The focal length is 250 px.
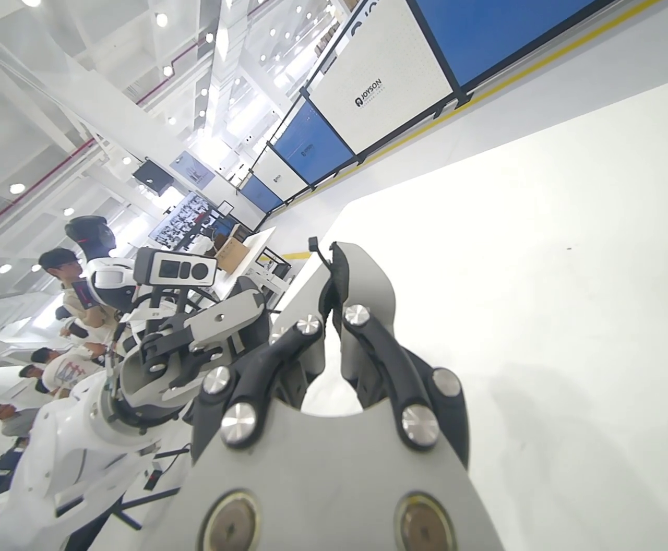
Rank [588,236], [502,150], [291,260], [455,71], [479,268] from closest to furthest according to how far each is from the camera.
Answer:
[588,236]
[479,268]
[502,150]
[455,71]
[291,260]

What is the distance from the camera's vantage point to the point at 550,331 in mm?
200

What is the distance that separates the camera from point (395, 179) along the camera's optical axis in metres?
2.11

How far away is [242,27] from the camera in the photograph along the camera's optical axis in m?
4.08

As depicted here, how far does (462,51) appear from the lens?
1.79m

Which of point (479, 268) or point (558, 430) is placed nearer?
point (558, 430)

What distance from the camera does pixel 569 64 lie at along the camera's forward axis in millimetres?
1384

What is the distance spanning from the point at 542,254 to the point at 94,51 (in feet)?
20.91

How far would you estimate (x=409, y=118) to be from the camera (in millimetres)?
2365

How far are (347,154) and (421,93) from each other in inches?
44.76

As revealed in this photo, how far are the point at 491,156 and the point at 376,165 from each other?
7.820ft

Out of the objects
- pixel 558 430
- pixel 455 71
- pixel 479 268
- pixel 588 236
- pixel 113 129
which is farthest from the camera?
pixel 113 129

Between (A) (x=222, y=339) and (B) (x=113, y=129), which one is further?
(B) (x=113, y=129)

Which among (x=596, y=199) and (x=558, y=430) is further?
(x=596, y=199)

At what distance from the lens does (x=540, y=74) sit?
151.5cm

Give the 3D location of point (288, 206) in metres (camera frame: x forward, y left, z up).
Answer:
(4.506, 0.945, 1.070)

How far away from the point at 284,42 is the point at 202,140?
248.3cm

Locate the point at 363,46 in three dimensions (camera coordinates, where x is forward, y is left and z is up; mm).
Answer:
(2030, -214, 1874)

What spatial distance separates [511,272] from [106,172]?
6569 millimetres

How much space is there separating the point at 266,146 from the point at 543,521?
4172mm

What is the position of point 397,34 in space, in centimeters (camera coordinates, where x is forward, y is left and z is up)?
(186.5, -46.5, 181.2)

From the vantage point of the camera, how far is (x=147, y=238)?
4612mm

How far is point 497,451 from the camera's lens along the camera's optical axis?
178 millimetres
